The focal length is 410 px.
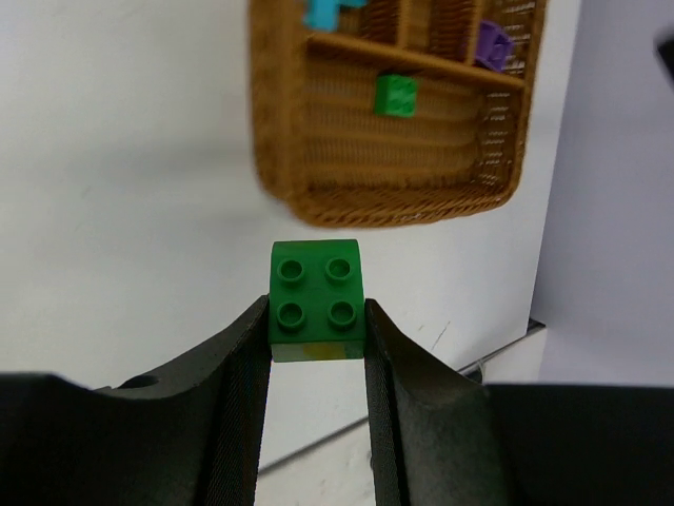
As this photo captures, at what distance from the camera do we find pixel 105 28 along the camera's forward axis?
24.3cm

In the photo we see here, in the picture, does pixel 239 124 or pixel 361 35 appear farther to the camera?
pixel 361 35

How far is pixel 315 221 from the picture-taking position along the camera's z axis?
0.295 metres

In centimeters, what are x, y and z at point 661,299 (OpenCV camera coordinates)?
(45.3, 6.1, 56.5)

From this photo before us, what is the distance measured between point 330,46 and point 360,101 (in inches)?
3.17

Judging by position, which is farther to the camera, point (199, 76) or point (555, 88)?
point (555, 88)

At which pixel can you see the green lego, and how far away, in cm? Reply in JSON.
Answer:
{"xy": [396, 94], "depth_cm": 35.5}

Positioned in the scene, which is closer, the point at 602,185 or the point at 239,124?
the point at 239,124

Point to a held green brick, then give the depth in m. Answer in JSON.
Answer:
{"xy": [316, 300], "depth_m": 0.138}

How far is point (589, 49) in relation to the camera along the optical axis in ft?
1.871

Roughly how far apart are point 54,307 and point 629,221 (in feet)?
2.226

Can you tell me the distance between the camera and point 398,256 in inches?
17.60

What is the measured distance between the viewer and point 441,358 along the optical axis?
54.9 centimetres

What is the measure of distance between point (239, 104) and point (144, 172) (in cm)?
8.4

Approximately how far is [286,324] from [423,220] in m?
0.258

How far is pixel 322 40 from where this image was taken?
0.264 m

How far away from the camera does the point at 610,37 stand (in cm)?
54.9

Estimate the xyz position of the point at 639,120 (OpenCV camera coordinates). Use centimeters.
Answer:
(40.4, -17.9, 54.2)

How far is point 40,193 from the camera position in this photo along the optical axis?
24.4 centimetres
